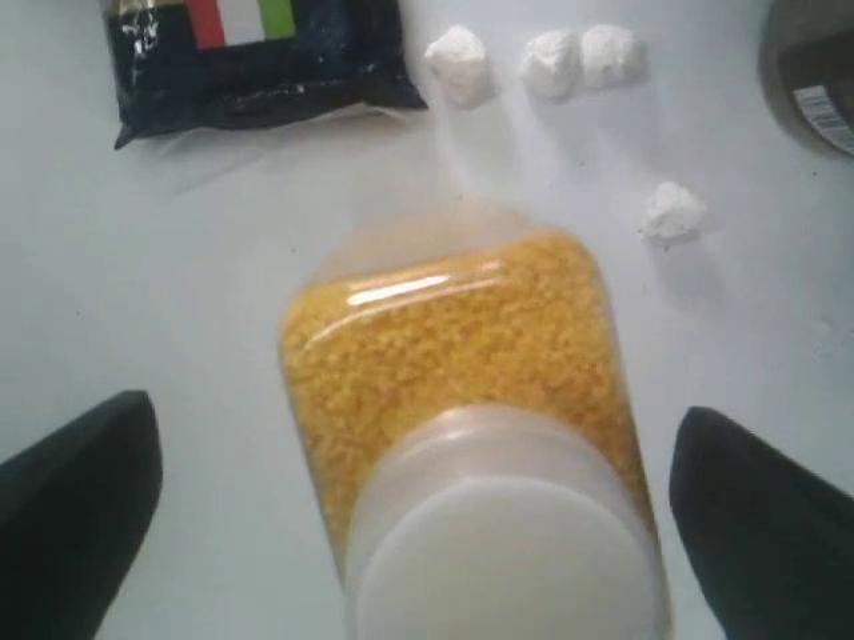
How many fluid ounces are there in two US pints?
There are 32 US fluid ounces in two US pints.
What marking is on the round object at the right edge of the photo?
A barcode
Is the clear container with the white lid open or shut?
Shut
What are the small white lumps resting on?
The small white lumps are resting on a pale, flat surface.
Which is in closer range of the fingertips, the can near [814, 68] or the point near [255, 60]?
point near [255, 60]
